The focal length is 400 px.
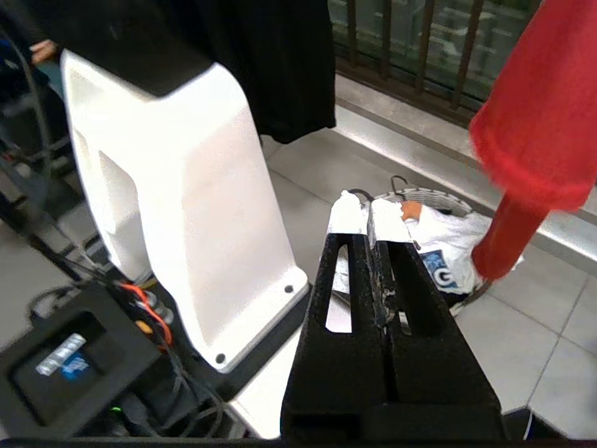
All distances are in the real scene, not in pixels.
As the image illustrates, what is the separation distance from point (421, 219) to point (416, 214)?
18mm

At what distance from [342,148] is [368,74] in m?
0.34

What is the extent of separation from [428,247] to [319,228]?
642 millimetres

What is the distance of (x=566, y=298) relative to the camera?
1166 mm

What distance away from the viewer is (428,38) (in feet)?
3.89

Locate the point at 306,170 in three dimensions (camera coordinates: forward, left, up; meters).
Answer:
(1.704, -0.036, 0.227)

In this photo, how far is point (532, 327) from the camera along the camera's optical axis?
1153mm

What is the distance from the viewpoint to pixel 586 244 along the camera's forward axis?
44.72 inches

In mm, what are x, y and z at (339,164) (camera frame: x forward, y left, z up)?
(1665, -173, 246)

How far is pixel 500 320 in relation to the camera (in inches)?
46.58

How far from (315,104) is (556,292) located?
0.93 meters

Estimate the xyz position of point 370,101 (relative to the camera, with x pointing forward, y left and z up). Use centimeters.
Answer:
(143.4, -26.2, 44.2)

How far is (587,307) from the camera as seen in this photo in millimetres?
1140

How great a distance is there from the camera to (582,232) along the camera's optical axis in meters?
1.12

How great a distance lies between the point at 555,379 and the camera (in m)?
1.08

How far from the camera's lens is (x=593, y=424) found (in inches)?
39.90
